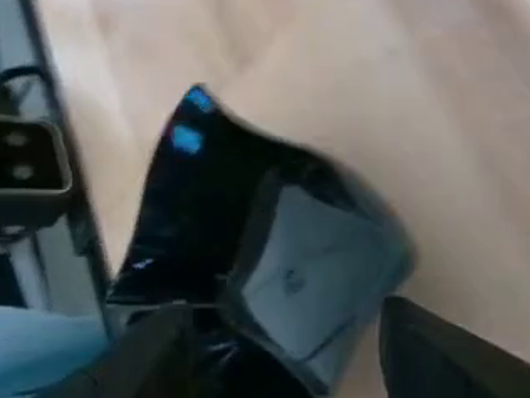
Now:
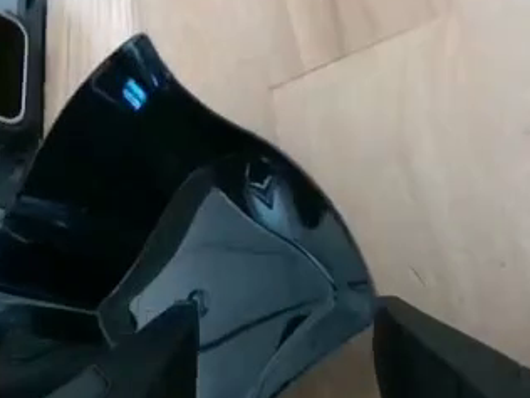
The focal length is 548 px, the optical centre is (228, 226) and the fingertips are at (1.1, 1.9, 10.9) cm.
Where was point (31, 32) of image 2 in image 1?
[59, 124]
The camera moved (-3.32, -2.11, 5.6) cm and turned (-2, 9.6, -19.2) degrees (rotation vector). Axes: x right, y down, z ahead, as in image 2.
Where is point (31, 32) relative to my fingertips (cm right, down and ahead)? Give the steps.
Same point in image 1: (59, 124)
Lens distortion: small
Corrected for the turn = (59, 124) rotated by (2, -9.6, 19.2) degrees = (3, 28)
Shift in x = 3 - 31 = -28 px
Pixels from centre = 3 - 228 = -225 px
Depth = (focal length * move right - pixels from centre * move ahead) / shift = (548 * (-3.32) - (-225) * 5.6) / (-28) = (-1819.36 - (-1260)) / (-28) = -559.36 / (-28) = 20.0 cm
Right of the camera = (x - centre x) * depth / focal length = (31 - 228) * 20.0 / 548 = -7.2 cm
Down from the camera = (y - centre y) * depth / focal length = (32 - 226) * 20.0 / 548 = -7.1 cm
Offset = (right, down, depth) - fingertips = (-7.2, -7.1, 20.0) - (1.1, 1.9, 10.9) = (-8.3, -9.0, 9.1) cm
Between the fingers? no
